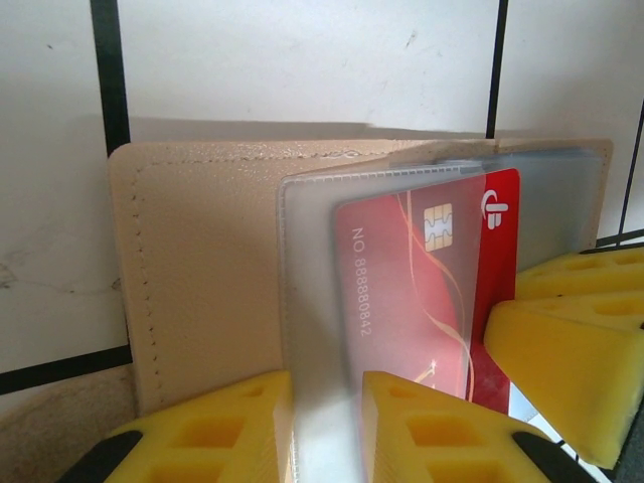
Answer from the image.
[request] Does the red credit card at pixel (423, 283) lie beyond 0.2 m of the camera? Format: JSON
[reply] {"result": false}
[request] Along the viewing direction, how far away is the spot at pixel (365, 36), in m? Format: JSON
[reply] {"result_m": 0.088}
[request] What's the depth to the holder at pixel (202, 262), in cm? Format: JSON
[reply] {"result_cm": 7.5}
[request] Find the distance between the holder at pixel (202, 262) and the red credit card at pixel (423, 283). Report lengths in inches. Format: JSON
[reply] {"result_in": 2.1}
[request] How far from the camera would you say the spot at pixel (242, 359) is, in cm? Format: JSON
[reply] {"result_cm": 8.3}
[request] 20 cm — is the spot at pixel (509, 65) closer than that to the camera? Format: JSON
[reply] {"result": true}
